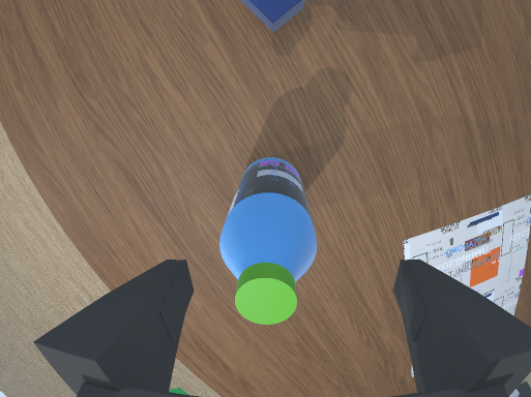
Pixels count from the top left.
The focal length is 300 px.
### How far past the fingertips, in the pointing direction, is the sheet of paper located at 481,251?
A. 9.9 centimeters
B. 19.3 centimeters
B

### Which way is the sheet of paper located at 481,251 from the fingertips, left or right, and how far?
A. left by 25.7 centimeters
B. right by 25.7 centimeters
B

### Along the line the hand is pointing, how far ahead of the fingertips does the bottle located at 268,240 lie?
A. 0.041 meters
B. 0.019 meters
A

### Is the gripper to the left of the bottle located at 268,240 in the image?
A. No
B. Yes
A

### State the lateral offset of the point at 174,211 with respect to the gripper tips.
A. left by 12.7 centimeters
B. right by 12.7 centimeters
A

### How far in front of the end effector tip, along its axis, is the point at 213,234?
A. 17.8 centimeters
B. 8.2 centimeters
A

